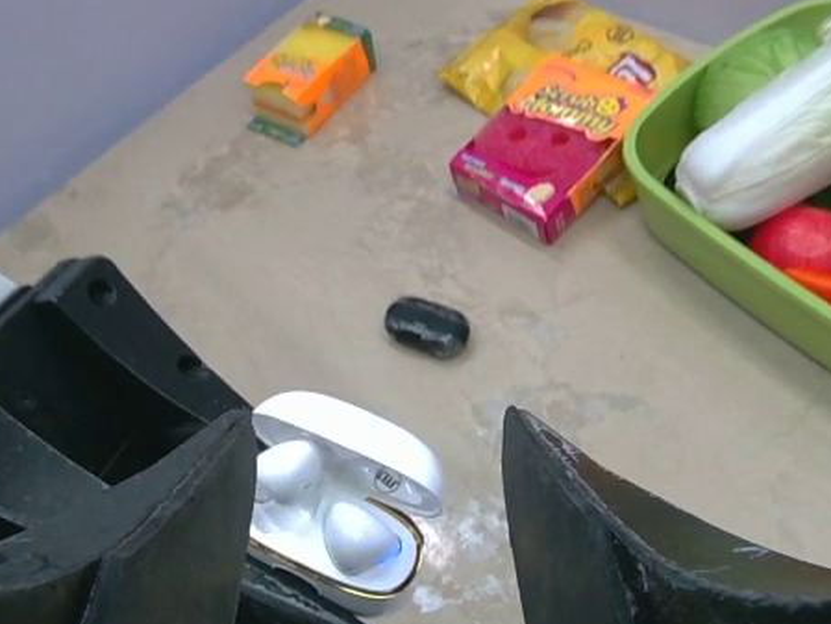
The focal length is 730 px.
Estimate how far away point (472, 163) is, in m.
0.595
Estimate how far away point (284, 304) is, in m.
0.603
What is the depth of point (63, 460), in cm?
17.9
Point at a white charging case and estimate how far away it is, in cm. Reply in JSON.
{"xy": [378, 469], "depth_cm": 17.4}
